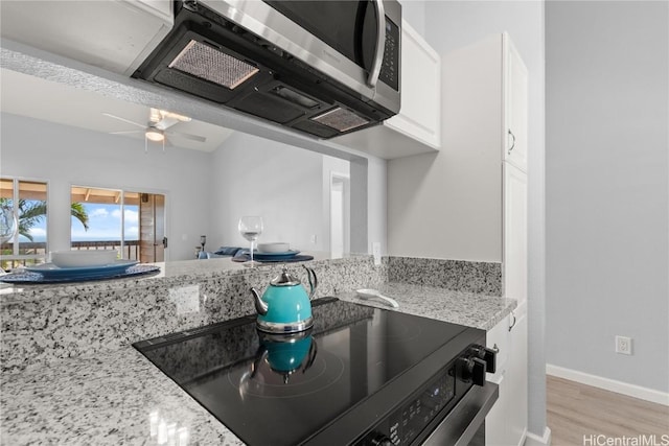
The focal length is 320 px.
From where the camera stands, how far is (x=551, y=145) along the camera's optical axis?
101 inches

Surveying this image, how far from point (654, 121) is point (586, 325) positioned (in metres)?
1.50

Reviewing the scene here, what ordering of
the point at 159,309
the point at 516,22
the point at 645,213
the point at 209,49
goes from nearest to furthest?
the point at 209,49 → the point at 159,309 → the point at 516,22 → the point at 645,213

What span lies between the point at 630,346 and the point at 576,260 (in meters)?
0.65

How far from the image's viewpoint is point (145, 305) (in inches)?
32.9

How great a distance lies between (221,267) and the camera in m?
1.10

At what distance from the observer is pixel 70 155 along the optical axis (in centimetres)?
582

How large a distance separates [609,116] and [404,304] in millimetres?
2290

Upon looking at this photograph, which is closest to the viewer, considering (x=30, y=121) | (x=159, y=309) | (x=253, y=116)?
(x=159, y=309)

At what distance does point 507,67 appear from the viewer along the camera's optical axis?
1.41m

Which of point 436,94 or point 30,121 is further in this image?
point 30,121

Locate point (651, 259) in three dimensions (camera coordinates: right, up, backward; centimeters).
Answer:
(213, -25, -213)

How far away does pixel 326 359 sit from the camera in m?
0.75

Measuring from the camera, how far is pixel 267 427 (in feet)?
1.56

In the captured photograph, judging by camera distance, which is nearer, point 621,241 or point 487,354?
point 487,354

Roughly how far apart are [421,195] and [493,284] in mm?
543

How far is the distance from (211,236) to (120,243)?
6.02 feet

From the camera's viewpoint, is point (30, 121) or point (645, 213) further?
point (30, 121)

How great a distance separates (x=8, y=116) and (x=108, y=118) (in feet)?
4.59

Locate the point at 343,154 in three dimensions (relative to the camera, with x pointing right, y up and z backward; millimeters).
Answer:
(44, 340, -1563)

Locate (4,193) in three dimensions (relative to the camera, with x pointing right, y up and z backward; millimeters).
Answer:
(-5457, 484, -5254)

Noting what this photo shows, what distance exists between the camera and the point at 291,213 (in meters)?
5.05

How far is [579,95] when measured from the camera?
96.0 inches
